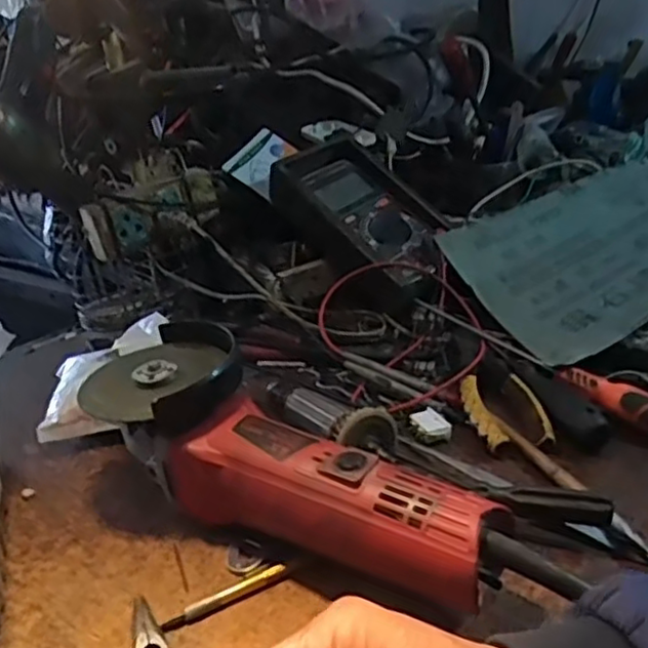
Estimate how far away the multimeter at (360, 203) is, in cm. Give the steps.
Edges: (296, 152), (431, 268)
Actual size ≈ 17.9 cm
Size in the image = √((431 − 296)² + (268 − 152)²) = 178 px
Focal length ≈ 680 px
Distance from the camera = focal length × actual size / size in the image = 680 × 17.9 / 178 = 68.4 cm
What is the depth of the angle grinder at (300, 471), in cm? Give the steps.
Edges: (151, 324), (579, 597)
Actual size ≈ 30.7 cm
Size in the image = √((579 − 151)² + (597 − 324)²) = 508 px
Distance from the camera = focal length × actual size / size in the image = 680 × 30.7 / 508 = 41.1 cm
